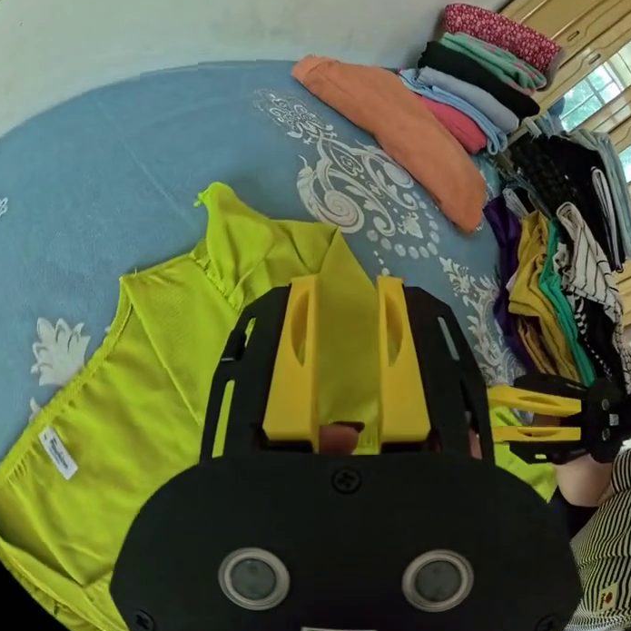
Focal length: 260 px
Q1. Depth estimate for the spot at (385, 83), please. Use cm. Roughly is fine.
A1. 40

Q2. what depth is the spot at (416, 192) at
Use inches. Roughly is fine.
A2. 16

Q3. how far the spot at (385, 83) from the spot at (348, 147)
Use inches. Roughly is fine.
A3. 10

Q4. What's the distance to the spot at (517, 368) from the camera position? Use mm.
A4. 377

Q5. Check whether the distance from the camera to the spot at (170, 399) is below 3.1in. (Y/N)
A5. N

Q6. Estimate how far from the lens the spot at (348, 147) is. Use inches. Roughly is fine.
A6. 14

